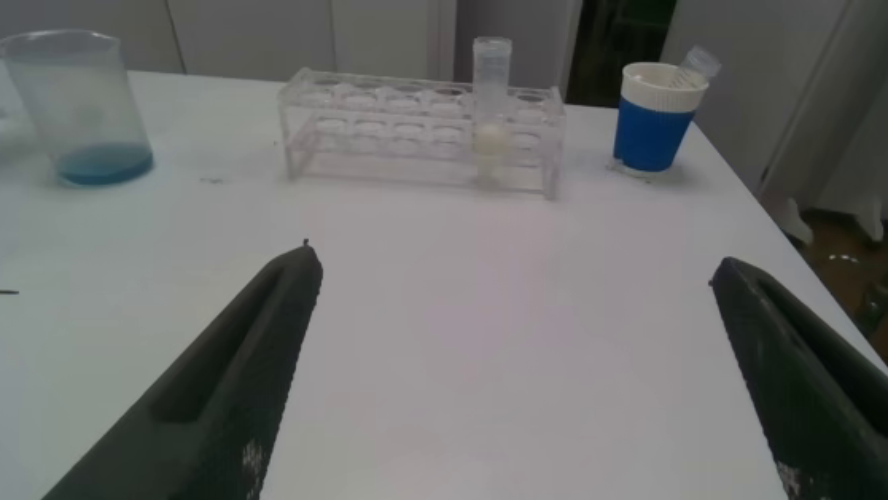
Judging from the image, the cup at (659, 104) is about 4 inches long.
